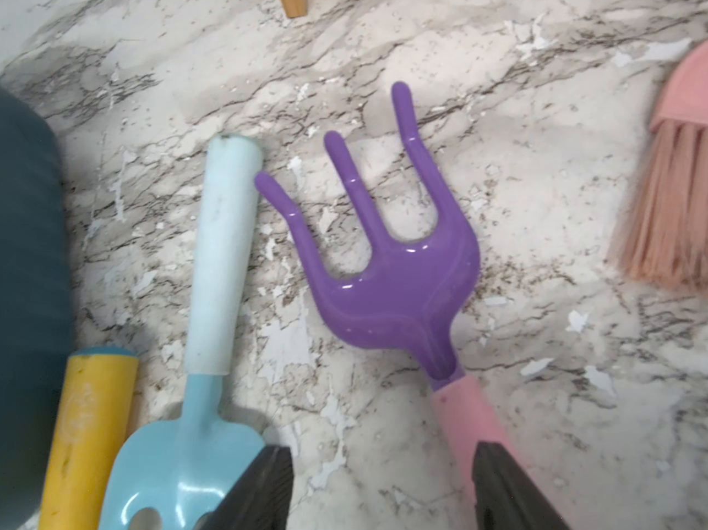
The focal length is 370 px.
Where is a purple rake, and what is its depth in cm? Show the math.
Position in the image: (397, 269)
Edges: (339, 336), (479, 266)
Size in the image = √((479 - 339)² + (336 - 266)²) = 157 px
True size ≈ 6.2 cm
Distance = focal length × true size / size in the image = 370 × 6.2 / 157 = 14.6 cm
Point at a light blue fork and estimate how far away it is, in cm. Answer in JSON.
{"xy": [217, 275], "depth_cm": 15.8}
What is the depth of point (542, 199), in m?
0.15
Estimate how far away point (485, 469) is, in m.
0.09
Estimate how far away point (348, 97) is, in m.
0.19
